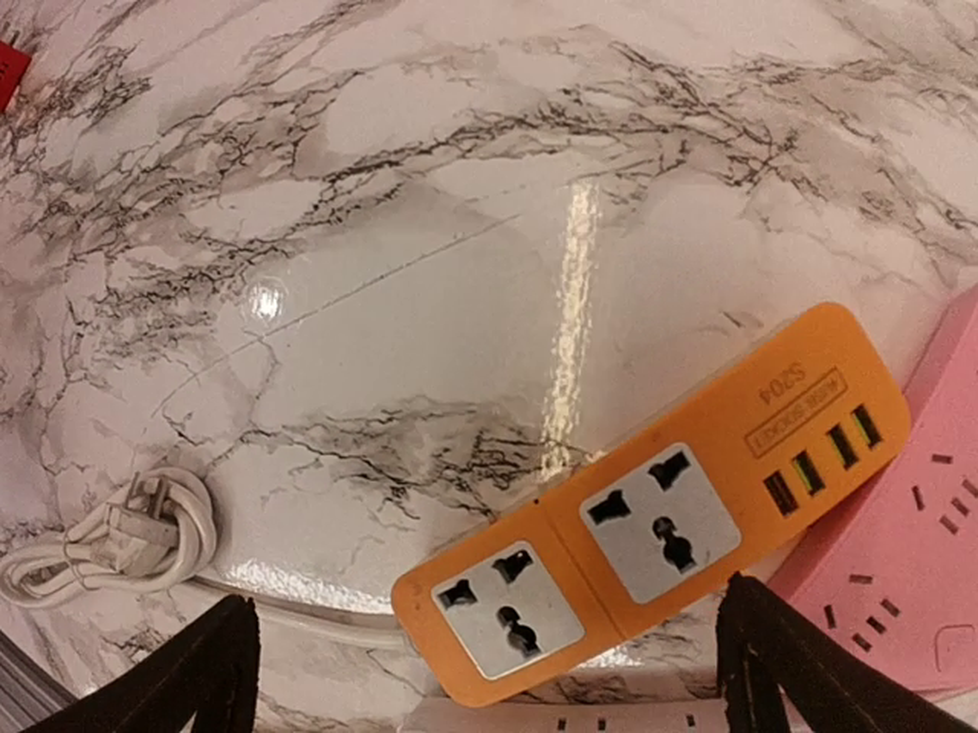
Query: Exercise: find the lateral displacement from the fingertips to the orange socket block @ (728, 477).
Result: 65mm to the right
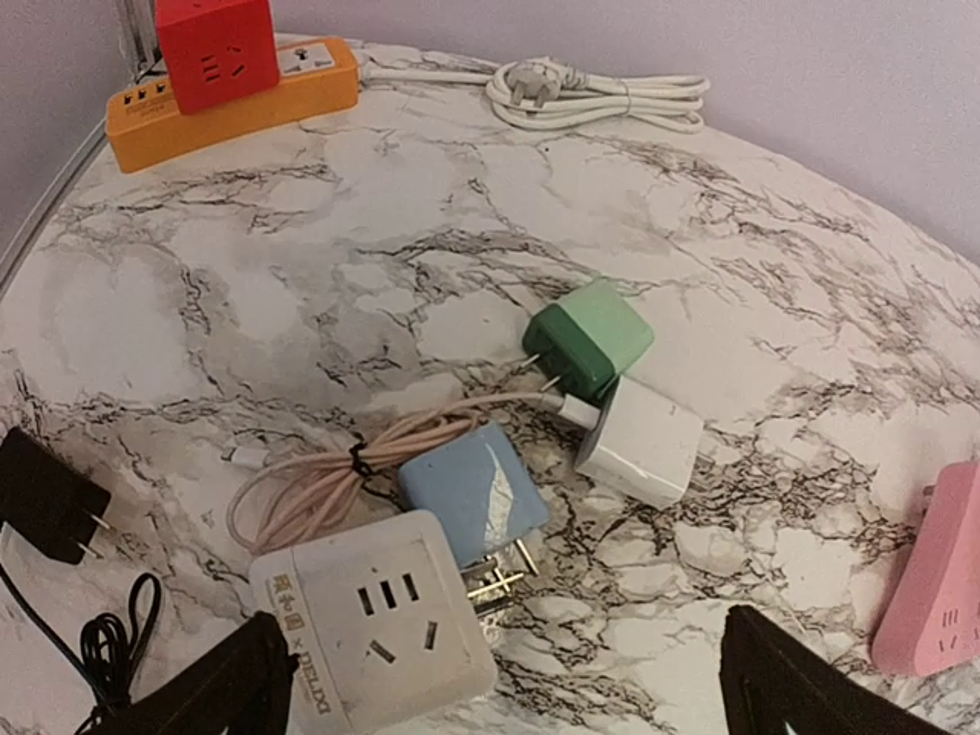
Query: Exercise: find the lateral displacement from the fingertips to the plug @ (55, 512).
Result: 165mm to the left
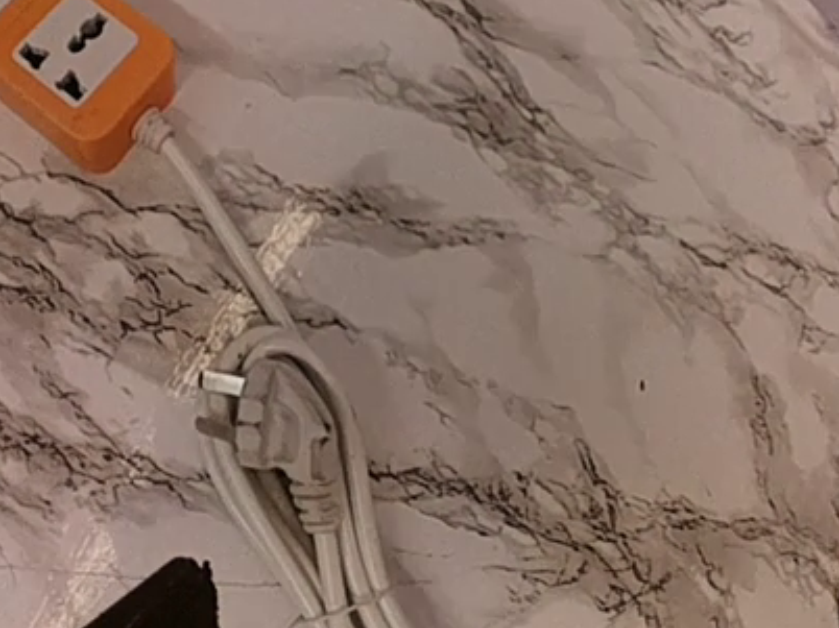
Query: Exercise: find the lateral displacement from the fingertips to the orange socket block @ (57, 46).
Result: 153mm to the left
